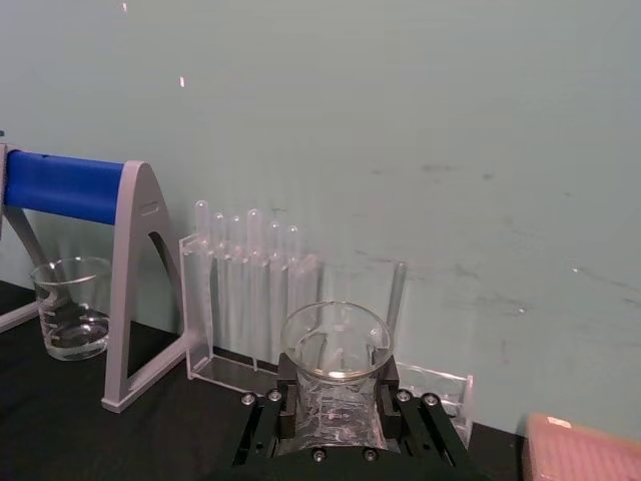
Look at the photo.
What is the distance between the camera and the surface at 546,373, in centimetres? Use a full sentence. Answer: From where the picture was taken, the surface at 546,373 is about 40.4 centimetres away.
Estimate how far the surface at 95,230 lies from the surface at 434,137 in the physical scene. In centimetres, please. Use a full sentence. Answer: A straight line from the surface at 434,137 to the surface at 95,230 would be 51.0 centimetres long.
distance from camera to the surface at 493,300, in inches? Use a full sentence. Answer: The surface at 493,300 lies at roughly 15.9 inches from the camera.
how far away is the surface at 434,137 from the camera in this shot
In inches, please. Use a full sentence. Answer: The distance from the camera to the surface at 434,137 is 14.9 inches.
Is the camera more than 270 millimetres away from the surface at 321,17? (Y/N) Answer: Y
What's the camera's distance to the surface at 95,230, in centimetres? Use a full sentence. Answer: The camera sees the surface at 95,230 at a depth of 59.9 centimetres.
